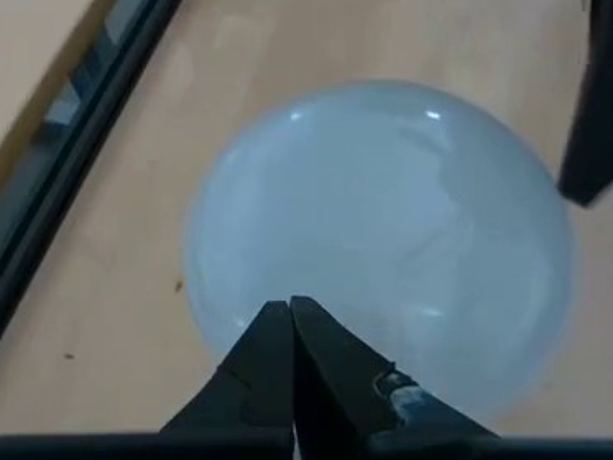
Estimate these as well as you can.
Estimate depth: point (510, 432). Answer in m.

0.276

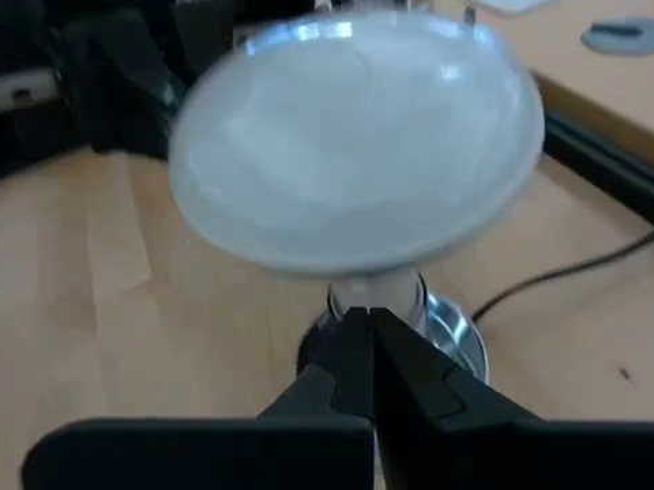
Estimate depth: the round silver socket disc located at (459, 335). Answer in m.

0.225

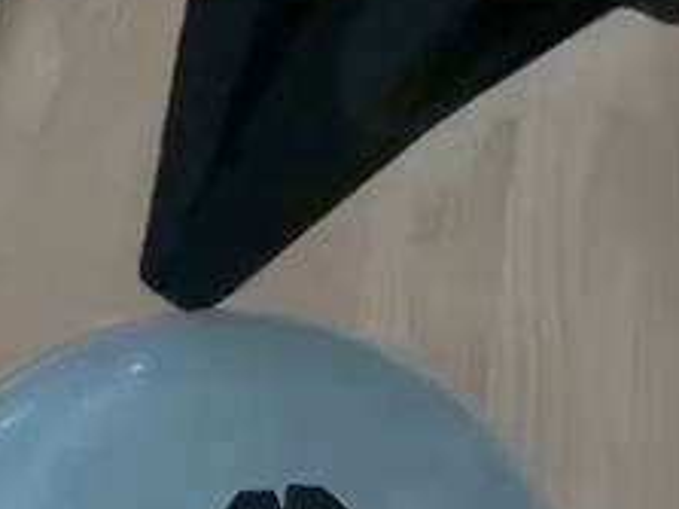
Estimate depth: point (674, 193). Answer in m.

0.339

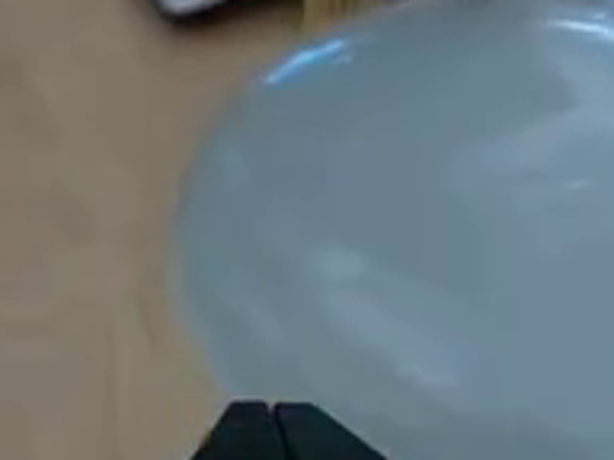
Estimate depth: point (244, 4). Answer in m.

0.457

